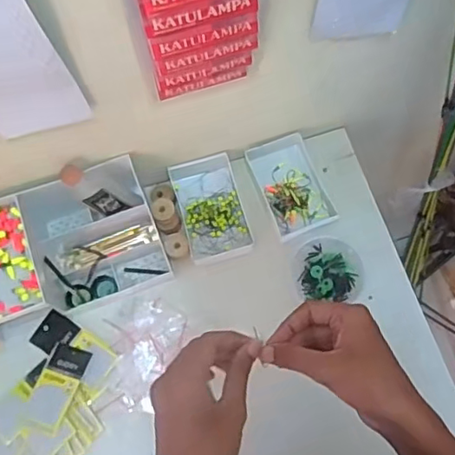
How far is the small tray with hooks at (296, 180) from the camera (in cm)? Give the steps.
Opposite edges: (270, 141), (310, 229)
True size: about 13.4 cm
Apparent size = sqrt((310 - 270)^2 + (229 - 141)^2) = 97 px
Focal length: about 560 px
Distance from the camera = focal length * true size / apparent size = 560 * 13.4 / 97 = 77.4 cm
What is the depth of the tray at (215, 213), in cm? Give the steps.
Opposite edges: (198, 159), (225, 255)
True size: about 13.7 cm
Apparent size = sqrt((225 - 198)^2 + (255 - 159)^2) = 100 px
Distance from the camera = focal length * true size / apparent size = 560 * 13.7 / 100 = 76.7 cm
